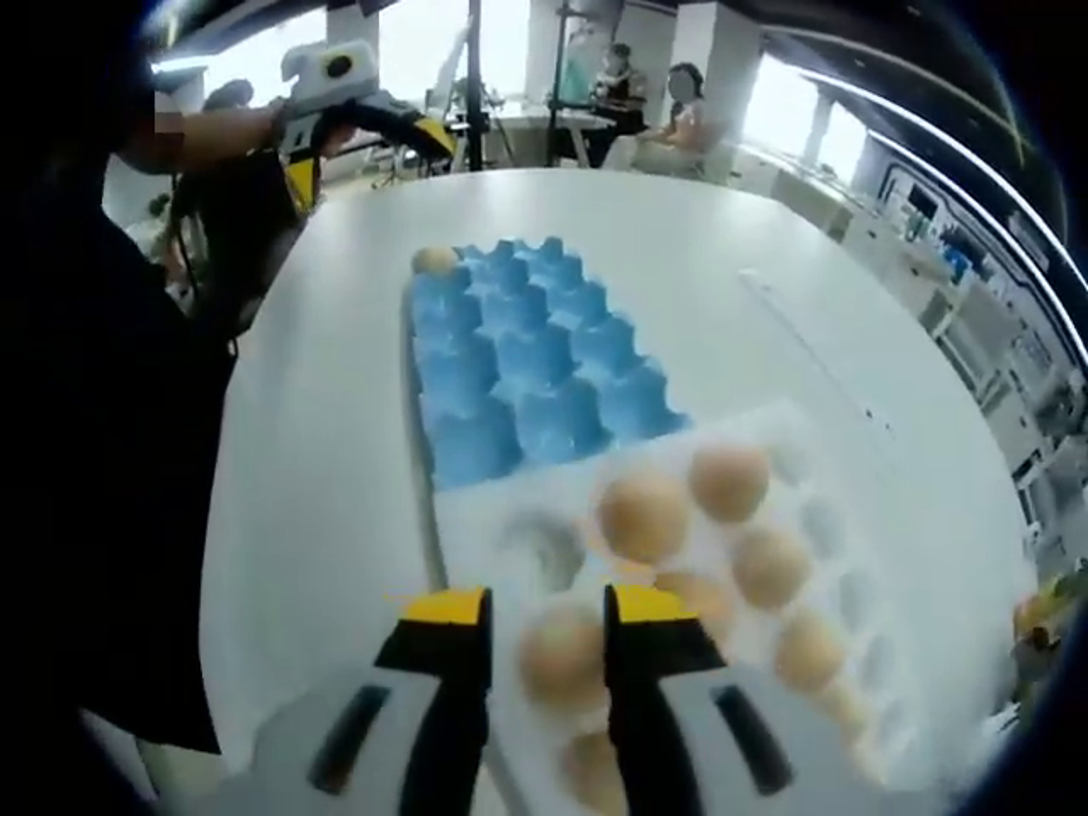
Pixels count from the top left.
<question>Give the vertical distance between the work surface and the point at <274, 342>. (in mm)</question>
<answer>0mm</answer>
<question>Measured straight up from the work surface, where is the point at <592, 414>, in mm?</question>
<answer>28mm</answer>
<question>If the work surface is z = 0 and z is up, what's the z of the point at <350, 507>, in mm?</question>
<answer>0mm</answer>
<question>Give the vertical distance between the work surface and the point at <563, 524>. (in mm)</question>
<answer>32mm</answer>
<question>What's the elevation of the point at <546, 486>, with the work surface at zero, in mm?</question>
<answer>33mm</answer>
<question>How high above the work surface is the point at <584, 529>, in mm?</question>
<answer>32mm</answer>
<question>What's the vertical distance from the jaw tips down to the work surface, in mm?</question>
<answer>48mm</answer>
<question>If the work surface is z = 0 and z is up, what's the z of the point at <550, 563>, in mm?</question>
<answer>31mm</answer>
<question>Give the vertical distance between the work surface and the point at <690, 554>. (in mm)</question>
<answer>34mm</answer>
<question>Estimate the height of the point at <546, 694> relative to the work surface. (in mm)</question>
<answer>32mm</answer>
